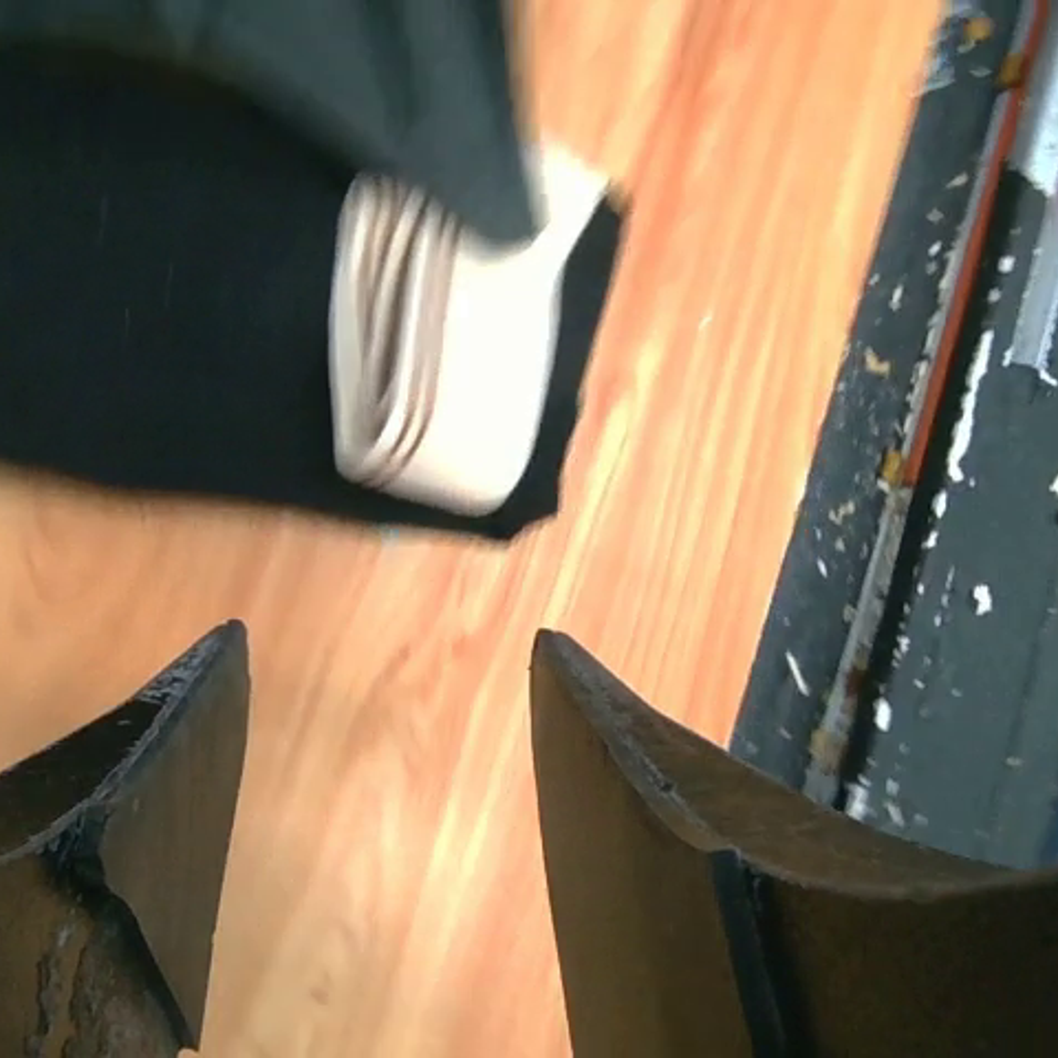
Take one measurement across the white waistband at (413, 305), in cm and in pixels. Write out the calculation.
Actual span ≈ 5.1 cm
Edges: (334, 284), (555, 344)
Span in the image = √((555 - 334)² + (344 - 284)²) = 229 px
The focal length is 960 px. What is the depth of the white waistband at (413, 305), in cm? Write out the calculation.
Distance from the camera = focal length · actual span / span in the image = 960 · 5.1 / 229 = 21.4 cm
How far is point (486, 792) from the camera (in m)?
0.230
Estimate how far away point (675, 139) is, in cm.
24.7
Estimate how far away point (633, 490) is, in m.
0.240
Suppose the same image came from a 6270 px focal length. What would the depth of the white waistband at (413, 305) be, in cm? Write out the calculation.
Distance from the camera = focal length · actual span / span in the image = 6270 · 5.1 / 229 = 139.6 cm
